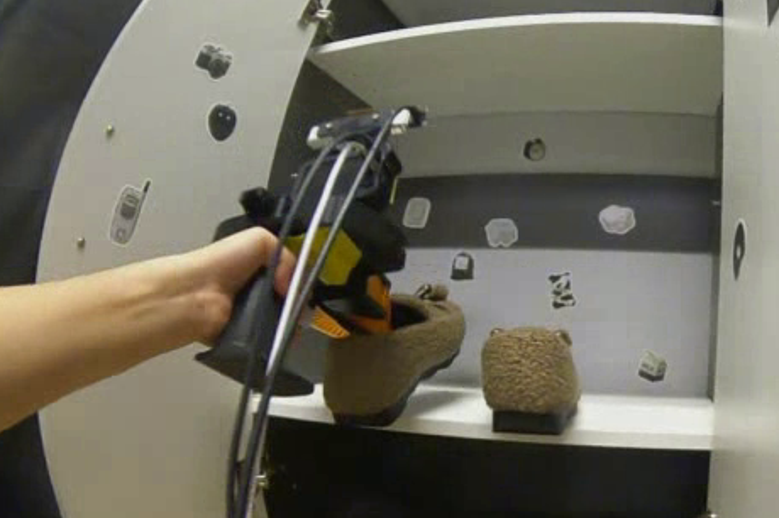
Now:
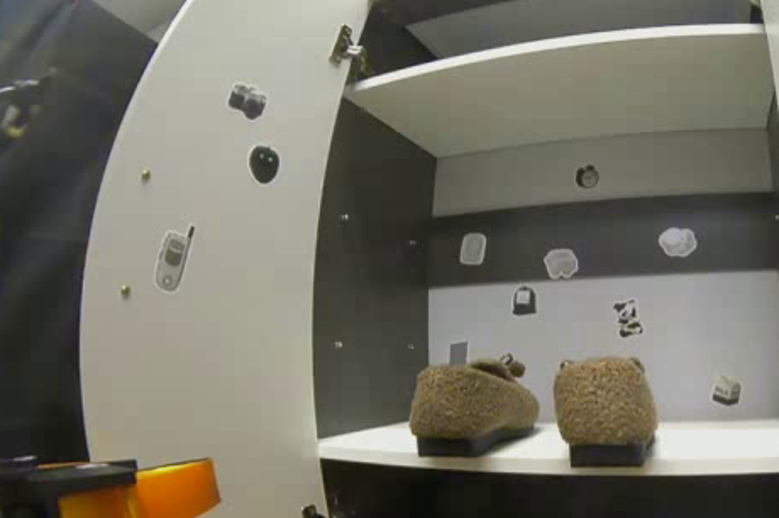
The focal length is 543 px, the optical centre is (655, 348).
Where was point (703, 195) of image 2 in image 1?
[647, 176]
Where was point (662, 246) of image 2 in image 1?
[602, 222]
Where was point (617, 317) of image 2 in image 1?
[551, 288]
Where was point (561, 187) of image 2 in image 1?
[509, 157]
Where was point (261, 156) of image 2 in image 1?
[220, 115]
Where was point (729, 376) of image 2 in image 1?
[656, 353]
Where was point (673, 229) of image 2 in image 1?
[614, 206]
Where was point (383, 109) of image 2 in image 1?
[343, 72]
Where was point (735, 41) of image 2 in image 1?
[694, 31]
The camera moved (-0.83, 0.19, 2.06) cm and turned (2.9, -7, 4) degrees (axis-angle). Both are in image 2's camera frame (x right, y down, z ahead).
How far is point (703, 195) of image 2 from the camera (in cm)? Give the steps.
Same point in image 1: (647, 176)
Lens distortion: too large to triangulate
Estimated depth ≈ 73.4 cm
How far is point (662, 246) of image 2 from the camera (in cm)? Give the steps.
Same point in image 1: (602, 222)
Lens distortion: too large to triangulate
Estimated depth ≈ 73.7 cm
